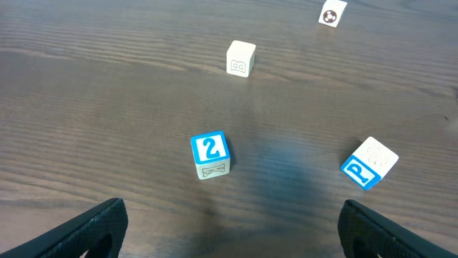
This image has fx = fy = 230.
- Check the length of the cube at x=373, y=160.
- 41 mm
